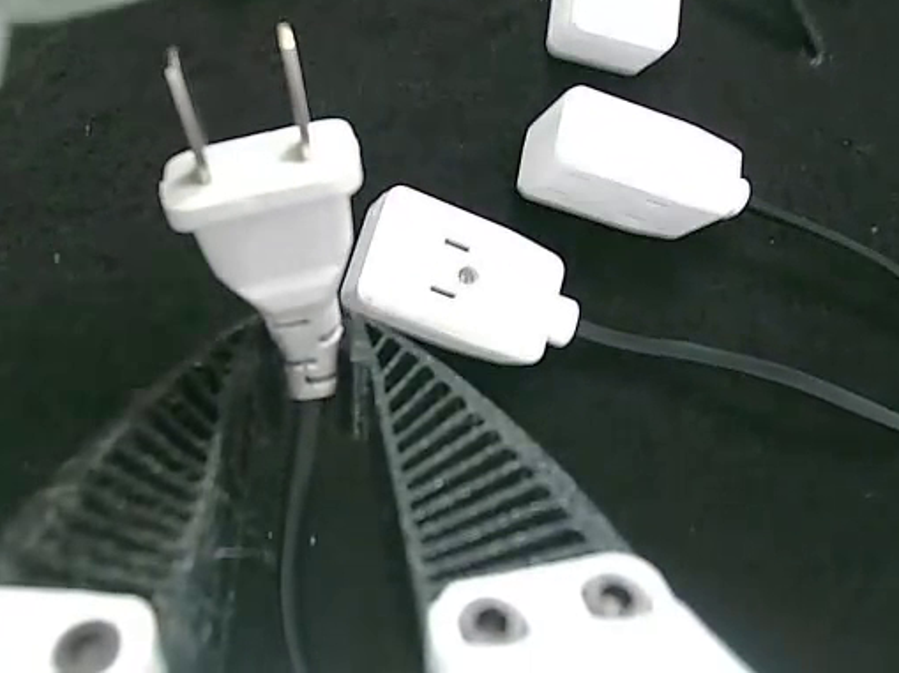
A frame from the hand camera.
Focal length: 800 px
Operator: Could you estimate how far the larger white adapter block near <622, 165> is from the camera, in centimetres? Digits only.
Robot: 19.0
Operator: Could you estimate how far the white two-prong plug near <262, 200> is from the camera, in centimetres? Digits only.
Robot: 10.4
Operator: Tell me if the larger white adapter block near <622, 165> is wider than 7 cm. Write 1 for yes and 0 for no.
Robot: 0
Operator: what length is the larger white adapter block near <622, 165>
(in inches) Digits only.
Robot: 2.2
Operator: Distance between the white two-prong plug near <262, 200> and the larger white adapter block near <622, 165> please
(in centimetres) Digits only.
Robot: 11.5
